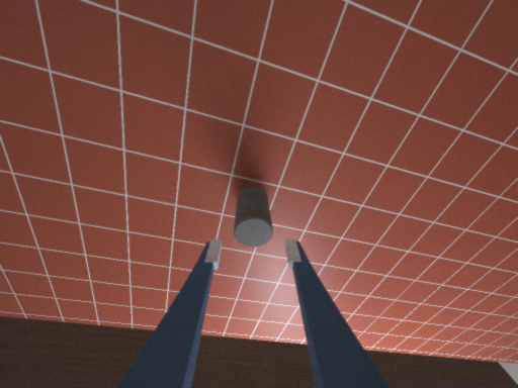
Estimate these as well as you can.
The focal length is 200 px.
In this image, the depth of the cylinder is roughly 6 inches.
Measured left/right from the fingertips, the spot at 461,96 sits 6 inches to the right.
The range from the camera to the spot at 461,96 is 6 inches.
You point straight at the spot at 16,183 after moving 8 inches to the left and 1 inch up.
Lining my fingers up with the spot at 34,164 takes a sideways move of 7 inches to the left.
